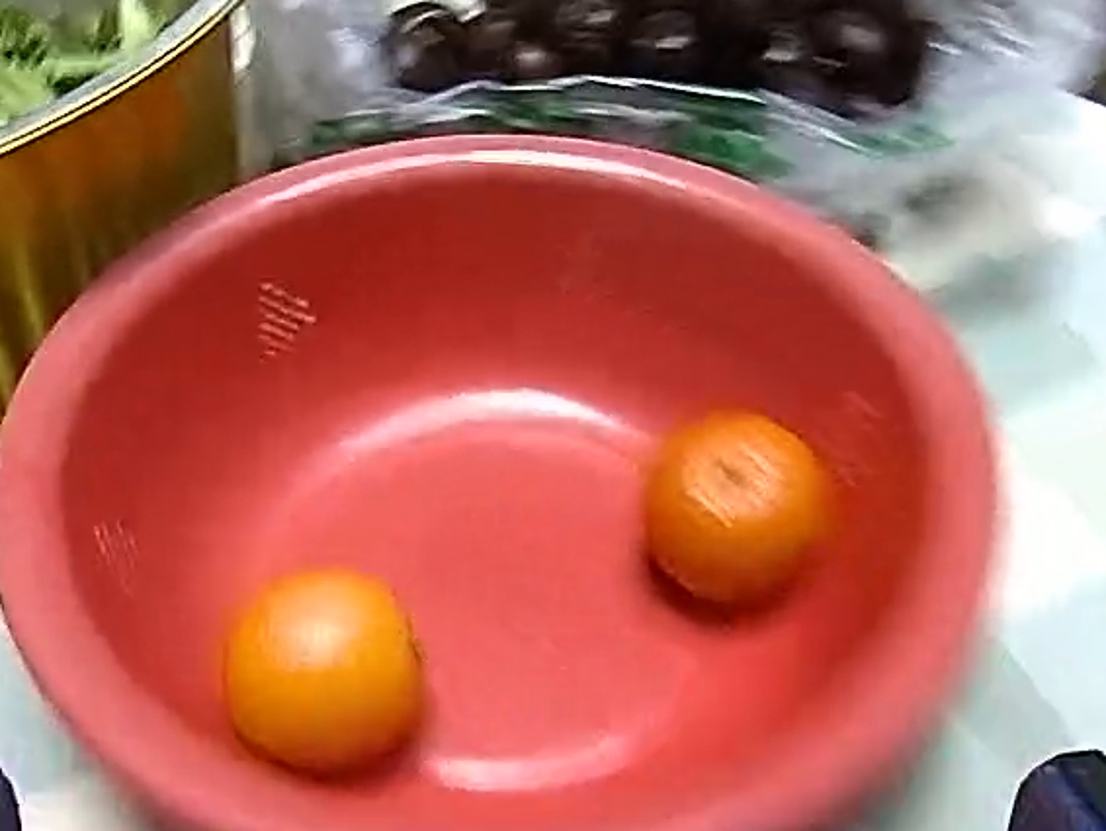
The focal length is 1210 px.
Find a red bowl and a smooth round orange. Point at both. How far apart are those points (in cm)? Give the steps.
Red bowl: pixel (423, 370), depth ~ 30.3 cm
Smooth round orange: pixel (325, 687), depth ~ 21.1 cm
Gap in the image plane ~ 6.1 cm
Depth gap = 30.3 - 21.1 = 9.2 cm
Straight-line distance = sqrt(gap in the image plane**2 + depth gap**2) = sqrt(6.1**2 + 9.2**2) = 11.0 cm
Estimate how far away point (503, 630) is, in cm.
25.7
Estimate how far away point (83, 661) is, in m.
0.19
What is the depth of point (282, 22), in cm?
30.6
